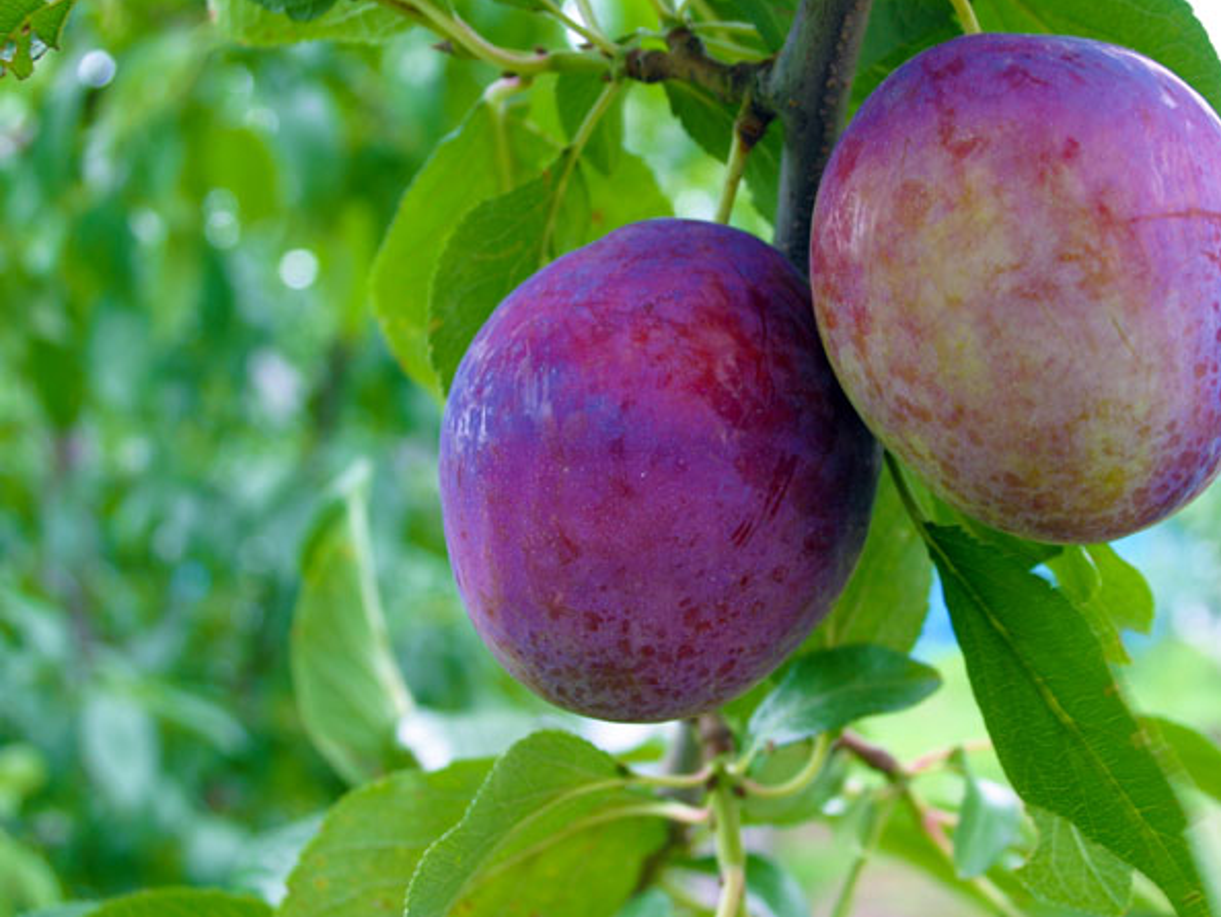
Q: Compute the real length of the plum stem near column 738, row 157.
A: about 15 millimetres
Q: The green leaf near column 348, row 646 and the plum stem near column 738, row 157: distance?
A: about 160 millimetres
Q: Tell me how wide the plum stem near column 738, row 157 is.
A: about 2 millimetres
Q: Which would the camera see as farther away: the yellow-green plum near column 1043, row 282 or the green leaf near column 348, row 646?
A: the green leaf
